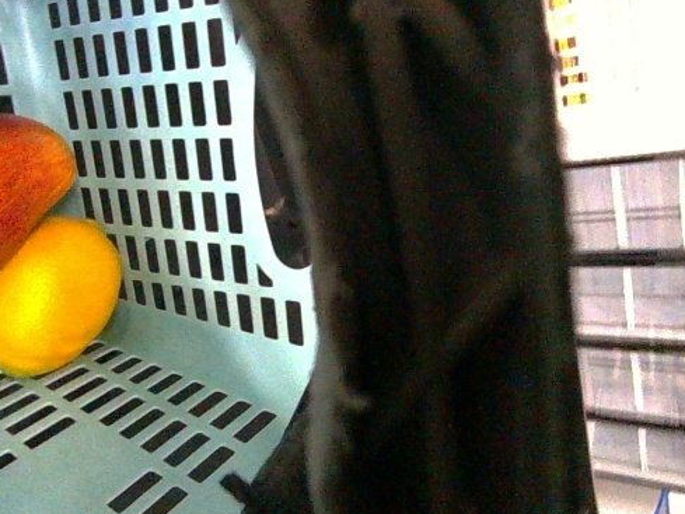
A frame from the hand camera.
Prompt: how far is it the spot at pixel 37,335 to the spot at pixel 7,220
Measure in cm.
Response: ~6.3 cm.

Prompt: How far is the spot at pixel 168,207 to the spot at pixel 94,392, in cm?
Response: ~9.8 cm.

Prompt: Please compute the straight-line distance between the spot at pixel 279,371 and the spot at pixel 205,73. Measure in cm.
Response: ~14.6 cm.

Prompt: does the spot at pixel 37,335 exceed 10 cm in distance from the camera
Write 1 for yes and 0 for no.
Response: 1

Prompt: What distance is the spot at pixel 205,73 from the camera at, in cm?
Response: ~25.3 cm.

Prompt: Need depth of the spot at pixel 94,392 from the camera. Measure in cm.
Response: ~26.3 cm.

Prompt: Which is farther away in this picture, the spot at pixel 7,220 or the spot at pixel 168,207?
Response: The spot at pixel 168,207.

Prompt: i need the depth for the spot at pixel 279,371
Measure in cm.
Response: ~27.4 cm.

